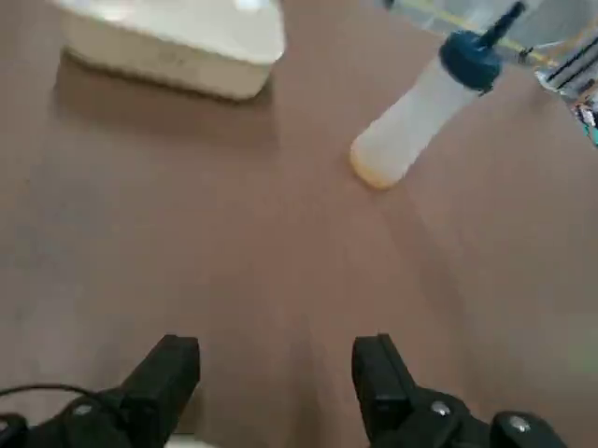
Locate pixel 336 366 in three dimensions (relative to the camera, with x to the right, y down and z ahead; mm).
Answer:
(28, 109, 285)

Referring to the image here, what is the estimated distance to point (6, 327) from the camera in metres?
0.213

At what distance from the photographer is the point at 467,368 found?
0.334m

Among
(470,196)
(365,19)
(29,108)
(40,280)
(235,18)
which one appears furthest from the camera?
(365,19)

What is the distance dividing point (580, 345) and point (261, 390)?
0.385 metres

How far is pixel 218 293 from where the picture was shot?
0.274m

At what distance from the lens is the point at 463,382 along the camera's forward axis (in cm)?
32.5

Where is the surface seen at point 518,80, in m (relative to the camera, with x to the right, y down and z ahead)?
(0.438, -0.299, 0.726)

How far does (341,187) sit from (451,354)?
0.635ft

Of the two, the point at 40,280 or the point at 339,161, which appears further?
the point at 339,161

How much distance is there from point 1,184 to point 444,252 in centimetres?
39.8

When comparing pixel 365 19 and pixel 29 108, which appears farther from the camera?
pixel 365 19

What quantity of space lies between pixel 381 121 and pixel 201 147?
173 mm

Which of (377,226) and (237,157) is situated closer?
(237,157)

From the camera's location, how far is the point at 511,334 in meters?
0.377

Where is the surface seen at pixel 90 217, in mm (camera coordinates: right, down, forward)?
(-155, -7, 263)

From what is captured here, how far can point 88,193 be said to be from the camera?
0.887ft

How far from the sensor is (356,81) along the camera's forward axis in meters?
0.487

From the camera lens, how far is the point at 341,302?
313 millimetres

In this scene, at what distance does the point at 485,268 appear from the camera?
41.0 cm

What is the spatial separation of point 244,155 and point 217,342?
0.177m

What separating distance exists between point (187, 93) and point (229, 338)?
24.2cm

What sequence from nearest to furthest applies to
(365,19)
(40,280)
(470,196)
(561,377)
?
(40,280) < (561,377) < (470,196) < (365,19)
